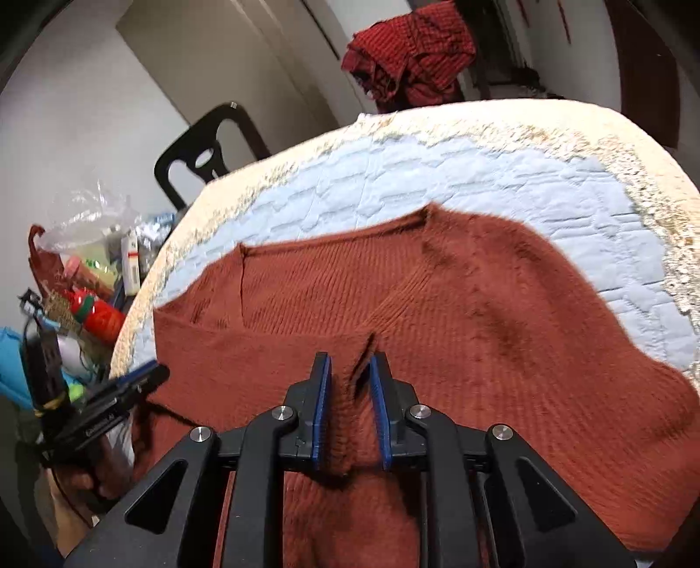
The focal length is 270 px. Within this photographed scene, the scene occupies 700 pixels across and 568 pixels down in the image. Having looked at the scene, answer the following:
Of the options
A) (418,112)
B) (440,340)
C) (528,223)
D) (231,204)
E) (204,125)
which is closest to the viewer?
(440,340)

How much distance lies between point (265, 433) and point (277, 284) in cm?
15.3

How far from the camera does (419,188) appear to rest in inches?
8.50

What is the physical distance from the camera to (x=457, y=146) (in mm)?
232

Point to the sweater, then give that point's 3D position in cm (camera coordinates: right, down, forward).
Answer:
(481,315), at (6.7, 1.1, 12.3)

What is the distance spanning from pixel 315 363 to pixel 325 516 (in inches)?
3.19

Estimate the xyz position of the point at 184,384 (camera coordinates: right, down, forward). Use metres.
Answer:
(-0.137, 0.076, 0.186)

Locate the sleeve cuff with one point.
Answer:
(365, 350)

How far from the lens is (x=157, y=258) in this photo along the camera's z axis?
0.453 m

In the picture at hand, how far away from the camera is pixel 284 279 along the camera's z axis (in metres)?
0.209

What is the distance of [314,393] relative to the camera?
90 mm

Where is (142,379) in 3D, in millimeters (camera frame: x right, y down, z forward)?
(-193, 80, 189)

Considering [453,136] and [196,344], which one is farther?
[453,136]

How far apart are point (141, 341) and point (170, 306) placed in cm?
11.0

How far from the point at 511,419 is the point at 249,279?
0.223 metres

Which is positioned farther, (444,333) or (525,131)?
(525,131)

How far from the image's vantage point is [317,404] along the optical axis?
0.279 ft

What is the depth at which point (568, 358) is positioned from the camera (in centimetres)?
8.9

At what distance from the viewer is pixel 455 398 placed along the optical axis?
0.344 ft
